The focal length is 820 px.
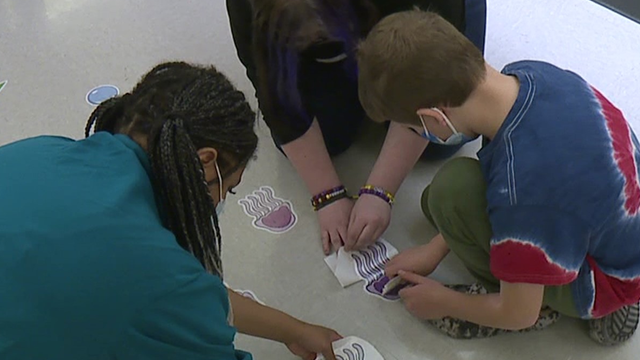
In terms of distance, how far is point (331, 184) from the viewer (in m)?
1.77

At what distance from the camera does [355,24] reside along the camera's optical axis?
4.78 feet

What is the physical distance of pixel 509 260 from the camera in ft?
4.04

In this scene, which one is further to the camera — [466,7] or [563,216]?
[466,7]

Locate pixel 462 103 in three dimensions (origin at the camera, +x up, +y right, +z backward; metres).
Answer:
(0.12, 0.21, -1.21)

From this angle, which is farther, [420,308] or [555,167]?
[420,308]

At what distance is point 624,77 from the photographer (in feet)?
6.74

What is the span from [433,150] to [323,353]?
0.61m

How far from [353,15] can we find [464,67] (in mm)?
311

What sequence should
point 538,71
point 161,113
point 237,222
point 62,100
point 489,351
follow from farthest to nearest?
1. point 62,100
2. point 237,222
3. point 489,351
4. point 538,71
5. point 161,113

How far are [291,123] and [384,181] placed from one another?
0.24 metres

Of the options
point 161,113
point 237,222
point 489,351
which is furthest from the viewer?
point 237,222

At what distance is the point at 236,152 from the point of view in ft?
3.55

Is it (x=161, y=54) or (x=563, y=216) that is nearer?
(x=563, y=216)

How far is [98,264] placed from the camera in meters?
0.92

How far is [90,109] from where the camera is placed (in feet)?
7.12

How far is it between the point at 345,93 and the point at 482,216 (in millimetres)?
579

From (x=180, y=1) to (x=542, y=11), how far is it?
42.8 inches

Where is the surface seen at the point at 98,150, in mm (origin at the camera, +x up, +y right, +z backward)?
(36, -272, -1029)

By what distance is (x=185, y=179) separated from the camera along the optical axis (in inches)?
40.4

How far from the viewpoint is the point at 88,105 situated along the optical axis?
2.18 metres

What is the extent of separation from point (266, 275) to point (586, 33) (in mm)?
1157

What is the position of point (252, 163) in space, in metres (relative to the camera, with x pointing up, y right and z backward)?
(0.04, -0.16, -1.98)
